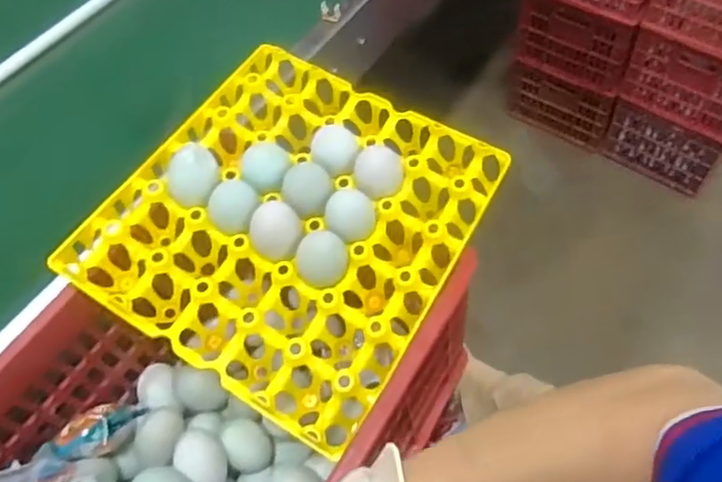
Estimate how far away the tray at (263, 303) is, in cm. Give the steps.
Opposite edges: (111, 193), (390, 380)
Physical size ≈ 29.9 cm
Apparent size = √((390 - 111)² + (380 - 193)²) = 336 px
Focal length ≈ 620 px
Distance = focal length × physical size / apparent size = 620 × 29.9 / 336 = 55.2 cm
